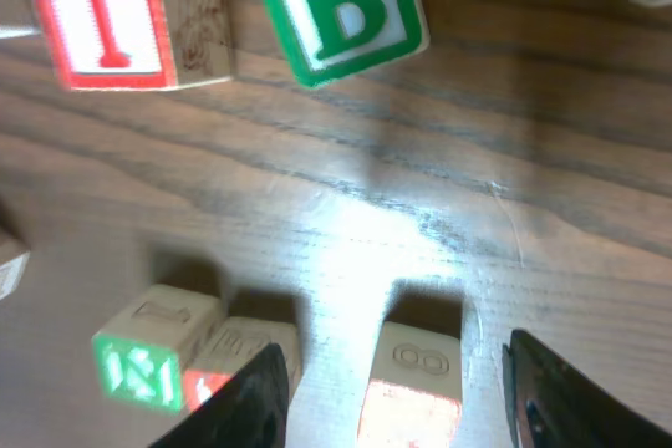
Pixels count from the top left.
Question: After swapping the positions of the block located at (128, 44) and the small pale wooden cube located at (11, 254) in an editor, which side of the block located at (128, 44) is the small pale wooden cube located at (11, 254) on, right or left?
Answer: right

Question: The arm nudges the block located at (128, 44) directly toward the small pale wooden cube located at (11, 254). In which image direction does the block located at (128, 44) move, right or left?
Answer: left

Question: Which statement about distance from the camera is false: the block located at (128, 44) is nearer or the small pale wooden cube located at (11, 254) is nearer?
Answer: the small pale wooden cube is nearer

